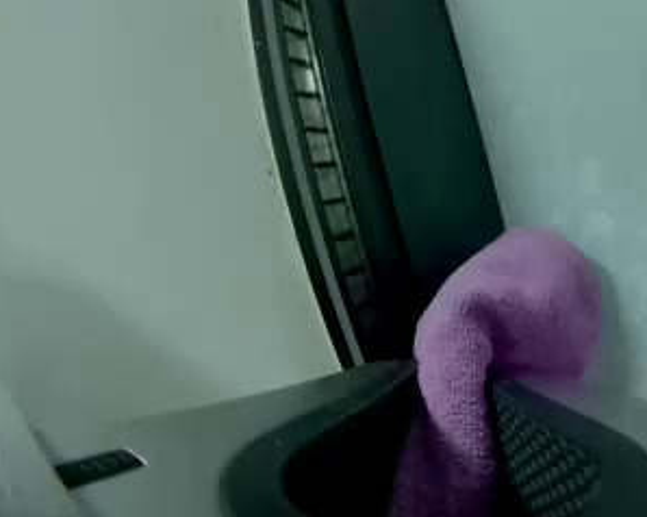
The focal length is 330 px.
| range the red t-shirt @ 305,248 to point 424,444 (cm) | Red t-shirt not found |
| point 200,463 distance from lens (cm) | 6 |
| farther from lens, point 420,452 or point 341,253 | point 341,253 |
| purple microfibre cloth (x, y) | 506,316 |
